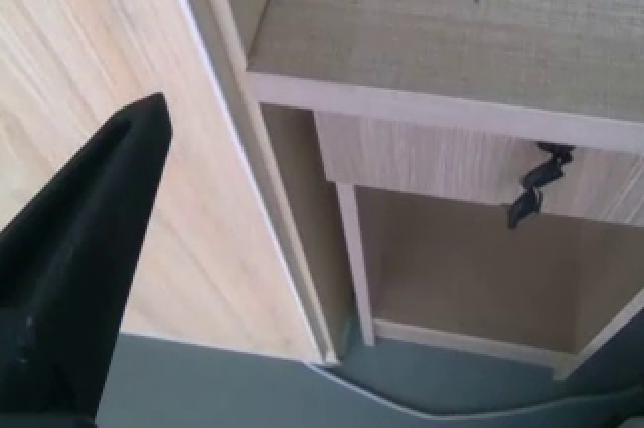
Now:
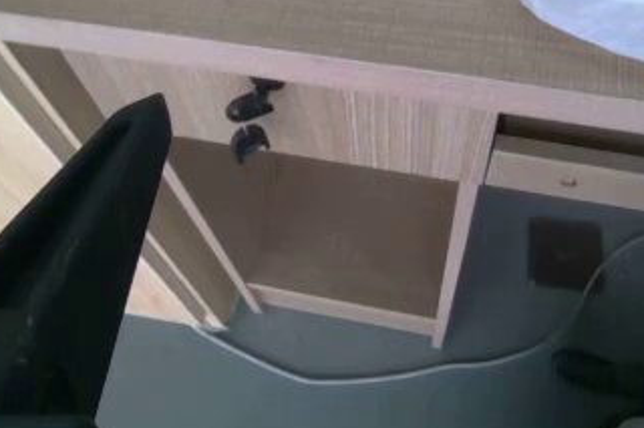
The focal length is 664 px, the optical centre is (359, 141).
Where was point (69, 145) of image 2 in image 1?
[277, 202]
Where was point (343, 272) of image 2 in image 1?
[471, 306]
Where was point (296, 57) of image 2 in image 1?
[632, 127]
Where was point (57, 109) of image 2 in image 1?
[279, 167]
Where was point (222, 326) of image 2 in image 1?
[336, 360]
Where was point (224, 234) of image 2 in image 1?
[369, 274]
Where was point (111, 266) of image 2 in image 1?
on the gripper
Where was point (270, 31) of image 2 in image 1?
[598, 98]
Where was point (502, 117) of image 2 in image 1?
out of view
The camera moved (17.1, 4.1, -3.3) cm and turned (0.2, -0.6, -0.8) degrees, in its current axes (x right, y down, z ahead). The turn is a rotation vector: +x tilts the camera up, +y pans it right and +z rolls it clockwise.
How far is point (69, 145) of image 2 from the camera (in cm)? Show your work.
Same point in image 1: (277, 202)
Lens distortion: small
Without the rotation = (277, 202) rotated by (-0.2, 0.6, 0.8) degrees = (283, 203)
Disparity in x = 283 - 69 = 214 px
Pixels from centre = 283 - 359 = -76 px
Depth = (focal length × move right - pixels from centre × move ahead) / disparity = (664 × 17.1 - (-76) × (-3.3)) / 214 = (11354.4 - 250.8) / 214 = 11103.6 / 214 = 51.9 cm
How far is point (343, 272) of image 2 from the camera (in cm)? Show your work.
Same point in image 1: (471, 306)
Lens distortion: small
Without the rotation = (471, 306) rotated by (-0.2, 0.6, 0.8) degrees = (476, 310)
Disparity in x = 476 - 343 = 133 px
Pixels from centre = 476 - 359 = 117 px
Depth = (focal length × move right - pixels from centre × move ahead) / disparity = (664 × 17.1 - 117 × (-3.3)) / 133 = (11354.4 - (-386.1)) / 133 = 11740.5 / 133 = 88.3 cm
